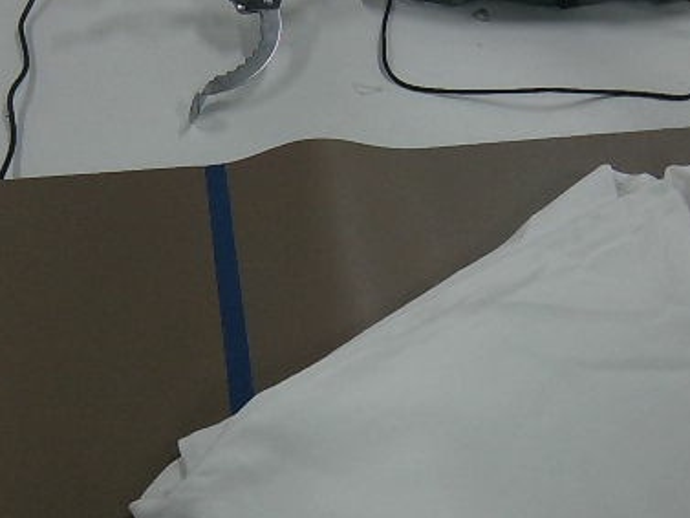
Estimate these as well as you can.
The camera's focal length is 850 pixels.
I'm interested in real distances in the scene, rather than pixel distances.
Euclidean distance the spot at pixel (469,99) to the spot at pixel (152,154) = 9.1 inches
camera-to-spot at pixel (152,154) distance = 22.6 inches
further back: the spot at pixel (469,99) or the spot at pixel (632,410) = The spot at pixel (469,99)
dist the spot at pixel (114,96) to the spot at pixel (79,398) = 12.9 inches
the spot at pixel (114,96)/the spot at pixel (79,398) farther from lens = The spot at pixel (114,96)
measured depth of the spot at pixel (529,279) = 15.2 inches
the spot at pixel (174,372) depth (from camera) = 13.5 inches
the spot at pixel (632,410)–the spot at pixel (529,279) distance = 3.0 inches
